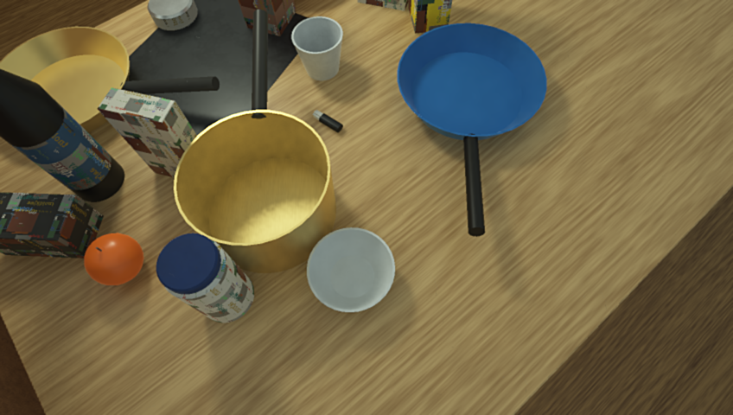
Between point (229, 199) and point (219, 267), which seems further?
point (229, 199)

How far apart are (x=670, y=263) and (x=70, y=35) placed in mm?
1526

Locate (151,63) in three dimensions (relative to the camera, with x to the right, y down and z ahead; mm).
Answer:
(-394, -264, 811)

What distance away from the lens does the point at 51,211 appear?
601 mm

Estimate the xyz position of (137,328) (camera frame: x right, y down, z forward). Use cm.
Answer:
(-30.9, 16.3, 59.6)

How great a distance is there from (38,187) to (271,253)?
1.426 ft

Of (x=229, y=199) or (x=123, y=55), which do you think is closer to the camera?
(x=229, y=199)

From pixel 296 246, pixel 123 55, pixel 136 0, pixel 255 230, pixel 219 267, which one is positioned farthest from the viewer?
pixel 136 0

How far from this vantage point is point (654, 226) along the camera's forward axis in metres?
0.64

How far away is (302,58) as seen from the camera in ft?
2.41

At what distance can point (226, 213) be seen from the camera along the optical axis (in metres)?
0.66

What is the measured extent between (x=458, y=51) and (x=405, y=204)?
321 mm

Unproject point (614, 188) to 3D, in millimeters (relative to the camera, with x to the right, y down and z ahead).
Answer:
(374, -28, 667)

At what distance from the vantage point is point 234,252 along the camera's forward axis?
548mm

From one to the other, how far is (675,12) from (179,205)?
93.1 centimetres

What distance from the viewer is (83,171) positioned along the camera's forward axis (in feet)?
2.04

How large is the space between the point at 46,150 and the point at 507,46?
28.07 inches

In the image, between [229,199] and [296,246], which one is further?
[229,199]

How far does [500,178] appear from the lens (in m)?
0.68

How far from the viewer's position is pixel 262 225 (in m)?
0.65

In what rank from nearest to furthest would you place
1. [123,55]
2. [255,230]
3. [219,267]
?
[219,267], [255,230], [123,55]

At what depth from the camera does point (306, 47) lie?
30.46 inches

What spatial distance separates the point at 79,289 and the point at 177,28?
0.51 m
